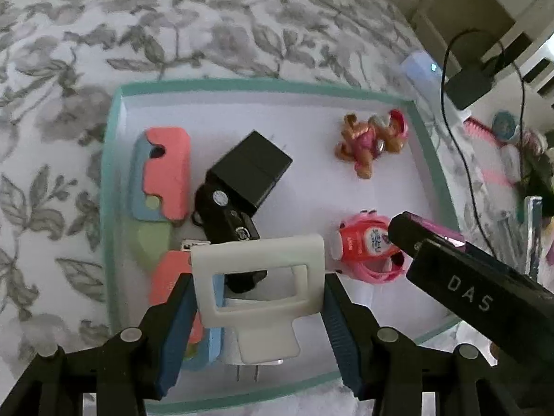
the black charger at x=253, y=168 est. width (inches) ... 1.6
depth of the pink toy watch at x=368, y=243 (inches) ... 7.4
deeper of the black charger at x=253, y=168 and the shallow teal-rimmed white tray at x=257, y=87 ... shallow teal-rimmed white tray
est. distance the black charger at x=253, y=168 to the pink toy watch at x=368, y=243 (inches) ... 3.7
